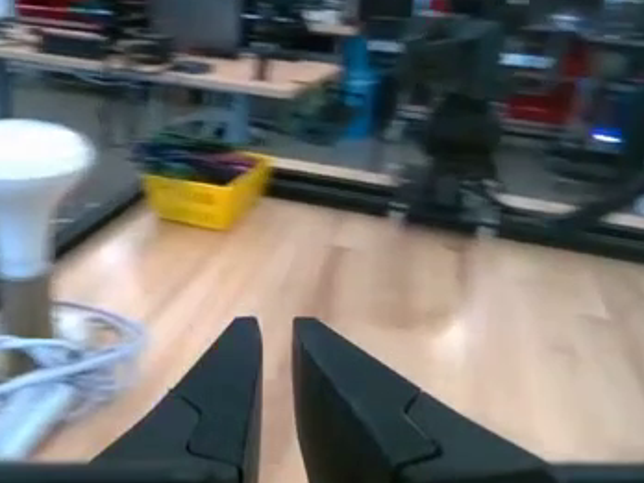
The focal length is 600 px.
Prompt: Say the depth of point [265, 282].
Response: approx. 23.2 in

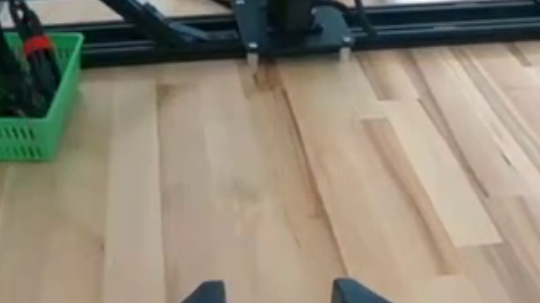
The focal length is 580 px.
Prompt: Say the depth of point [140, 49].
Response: approx. 26.2 in

